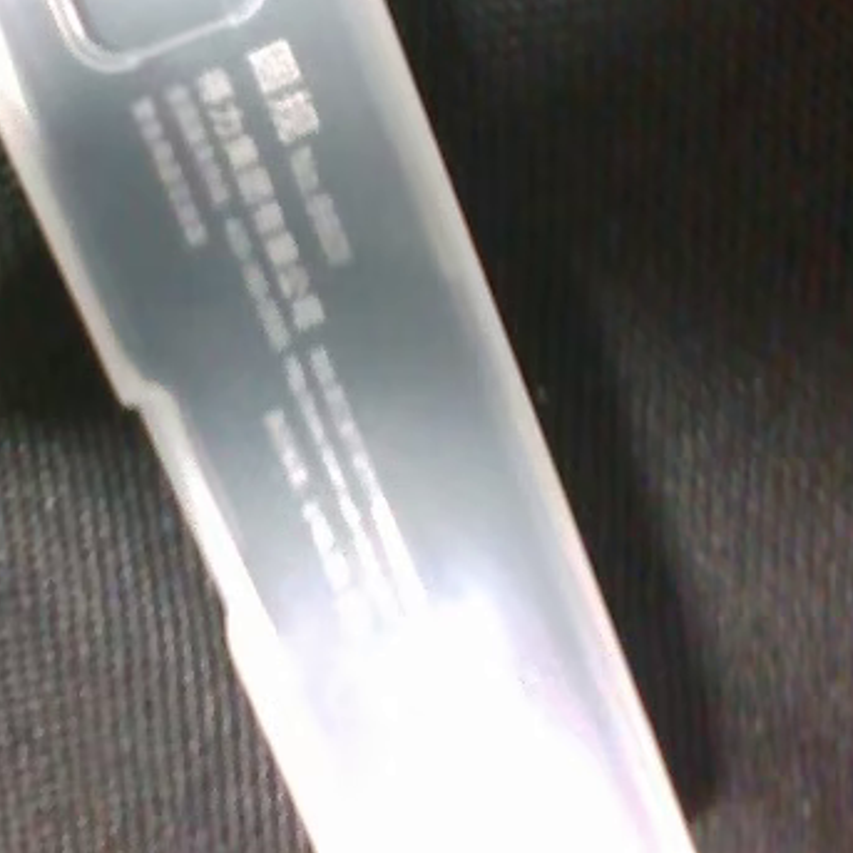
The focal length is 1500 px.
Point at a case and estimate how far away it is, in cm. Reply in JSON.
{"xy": [279, 336], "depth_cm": 12.7}
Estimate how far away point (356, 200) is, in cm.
12.4
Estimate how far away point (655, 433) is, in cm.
14.8
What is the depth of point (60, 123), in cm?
12.0
